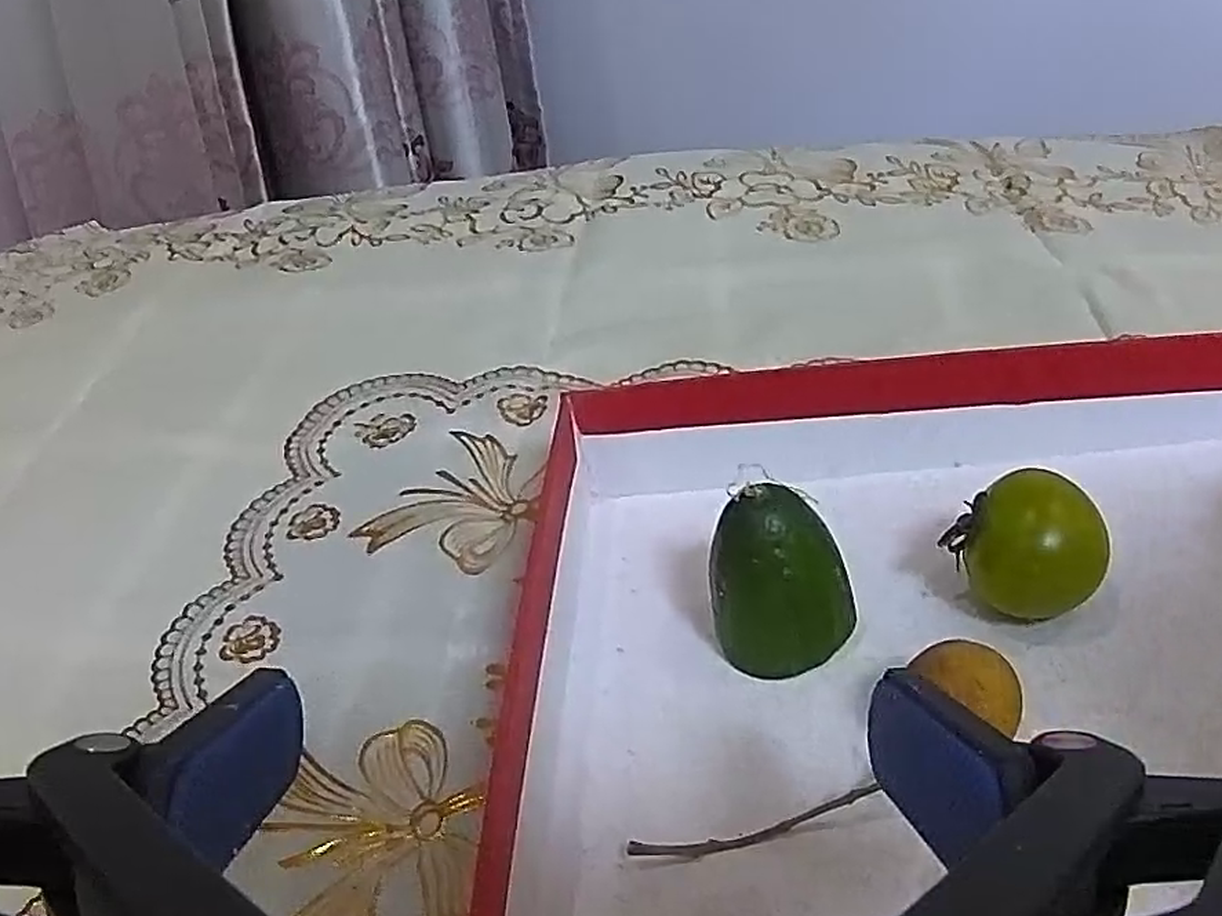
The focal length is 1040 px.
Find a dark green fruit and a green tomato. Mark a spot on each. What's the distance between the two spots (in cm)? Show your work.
Dark green fruit: pixel (784, 582), depth ≈ 22.0 cm
Green tomato: pixel (1035, 544), depth ≈ 21.7 cm
Offset across the image ≈ 5.9 cm
Depth offset = 22.0 − 21.7 = 0.3 cm
Distance = √(offset across the image² + depth offset²) = √(5.9² + 0.3²) = 5.9 cm
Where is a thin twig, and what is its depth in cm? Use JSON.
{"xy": [759, 836], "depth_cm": 19.4}
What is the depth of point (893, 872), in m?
0.182
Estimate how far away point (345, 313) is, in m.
0.439
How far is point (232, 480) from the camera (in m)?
0.340
